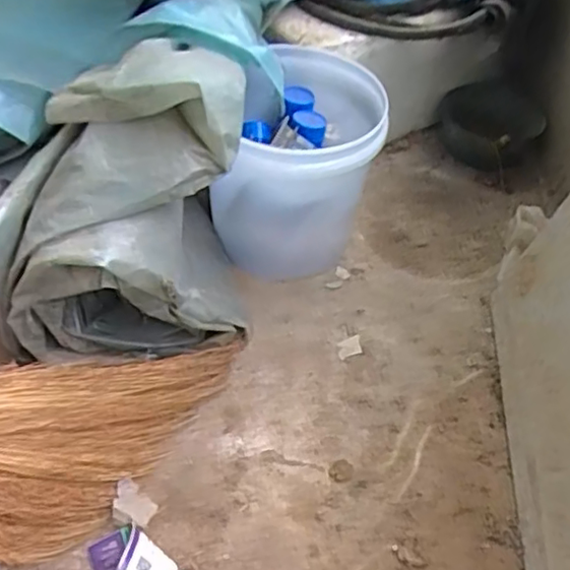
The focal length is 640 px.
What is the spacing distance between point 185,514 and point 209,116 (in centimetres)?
41.9

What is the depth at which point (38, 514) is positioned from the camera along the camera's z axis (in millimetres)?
646

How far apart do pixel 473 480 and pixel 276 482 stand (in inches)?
9.04

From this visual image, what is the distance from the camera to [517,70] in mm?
1140

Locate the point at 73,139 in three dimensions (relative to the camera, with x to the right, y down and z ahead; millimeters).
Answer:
(-227, -156, 707)

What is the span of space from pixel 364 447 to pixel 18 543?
0.385m

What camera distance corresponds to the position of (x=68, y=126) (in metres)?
0.701

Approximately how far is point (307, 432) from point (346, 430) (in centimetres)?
4.8

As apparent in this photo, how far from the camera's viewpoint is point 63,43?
0.791 meters

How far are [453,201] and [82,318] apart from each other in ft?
1.978

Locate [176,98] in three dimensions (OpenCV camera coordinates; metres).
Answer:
(-0.105, -0.180, 0.635)

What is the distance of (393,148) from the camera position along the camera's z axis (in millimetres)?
1088

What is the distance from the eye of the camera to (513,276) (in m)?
0.871

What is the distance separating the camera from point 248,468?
28.80 inches

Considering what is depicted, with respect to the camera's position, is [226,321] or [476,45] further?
[476,45]

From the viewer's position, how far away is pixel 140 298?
691 mm

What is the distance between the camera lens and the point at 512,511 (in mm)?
710

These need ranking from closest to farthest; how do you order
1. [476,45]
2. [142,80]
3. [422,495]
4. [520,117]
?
[142,80], [422,495], [476,45], [520,117]

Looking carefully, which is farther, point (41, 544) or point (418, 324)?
point (418, 324)

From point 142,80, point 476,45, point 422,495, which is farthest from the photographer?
point 476,45

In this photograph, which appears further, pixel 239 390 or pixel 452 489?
pixel 239 390

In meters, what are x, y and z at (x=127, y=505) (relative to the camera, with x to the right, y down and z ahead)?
(-0.169, 0.236, 0.683)

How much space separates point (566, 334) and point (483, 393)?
154 mm
